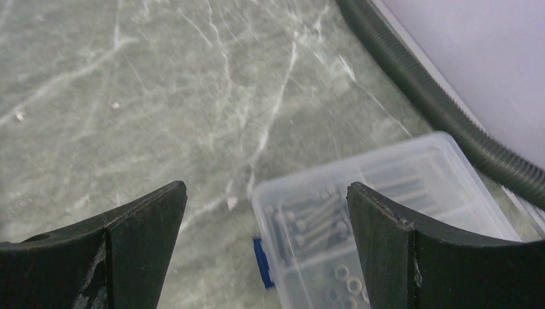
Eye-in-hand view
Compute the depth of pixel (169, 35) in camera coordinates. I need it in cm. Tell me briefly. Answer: Roughly 27.5 cm.
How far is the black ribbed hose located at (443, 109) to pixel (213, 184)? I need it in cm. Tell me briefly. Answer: Roughly 18.7 cm.
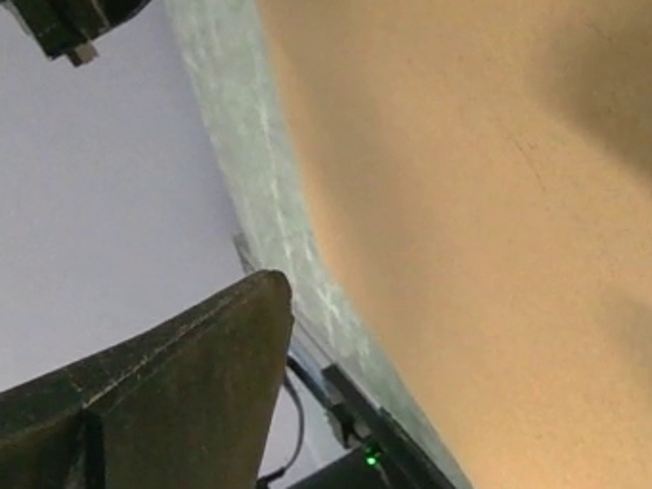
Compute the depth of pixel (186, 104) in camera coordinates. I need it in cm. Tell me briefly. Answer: Roughly 67.9 cm.
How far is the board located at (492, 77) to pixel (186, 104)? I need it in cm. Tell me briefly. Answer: Roughly 51.8 cm.
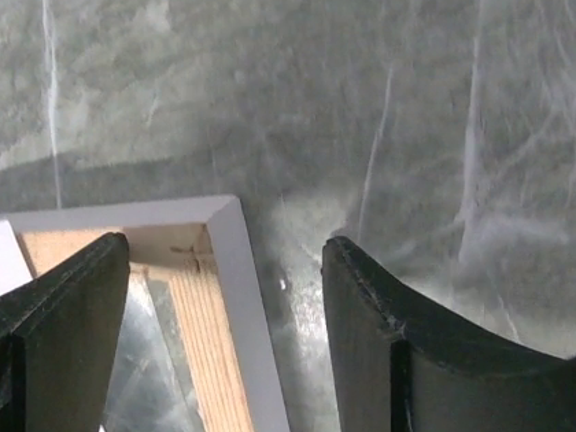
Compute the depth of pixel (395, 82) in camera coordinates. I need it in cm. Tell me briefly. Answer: Roughly 13.5 cm.
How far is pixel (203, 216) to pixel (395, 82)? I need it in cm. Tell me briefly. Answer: Roughly 5.5 cm.
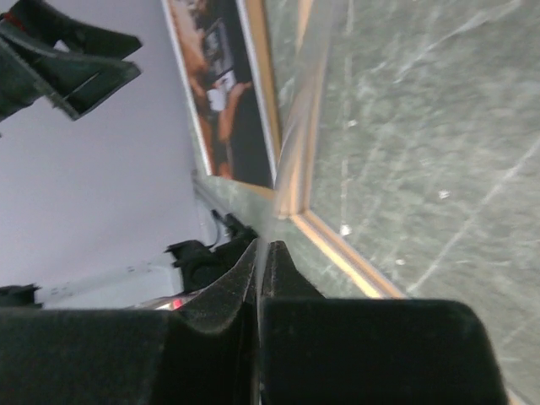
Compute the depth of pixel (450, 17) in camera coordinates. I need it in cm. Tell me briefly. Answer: Roughly 23.6 cm.
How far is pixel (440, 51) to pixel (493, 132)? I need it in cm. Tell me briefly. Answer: Roughly 6.7 cm.
